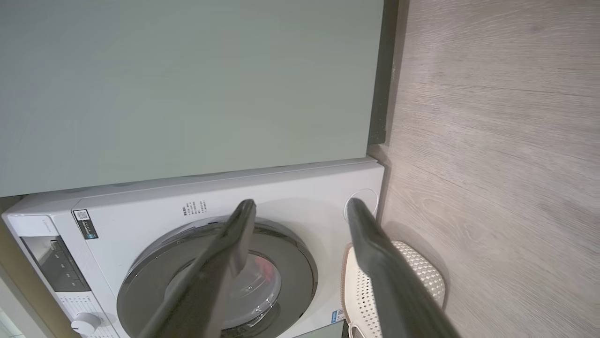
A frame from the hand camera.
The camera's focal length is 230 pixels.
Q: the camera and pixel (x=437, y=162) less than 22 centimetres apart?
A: no
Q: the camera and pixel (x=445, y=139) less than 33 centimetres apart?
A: no
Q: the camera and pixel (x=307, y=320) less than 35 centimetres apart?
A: no
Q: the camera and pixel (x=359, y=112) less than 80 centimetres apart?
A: yes
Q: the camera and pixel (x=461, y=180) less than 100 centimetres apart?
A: yes
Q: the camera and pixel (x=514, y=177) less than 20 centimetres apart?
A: no
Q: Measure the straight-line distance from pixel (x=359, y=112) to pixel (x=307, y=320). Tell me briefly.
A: About 71.2 centimetres apart.
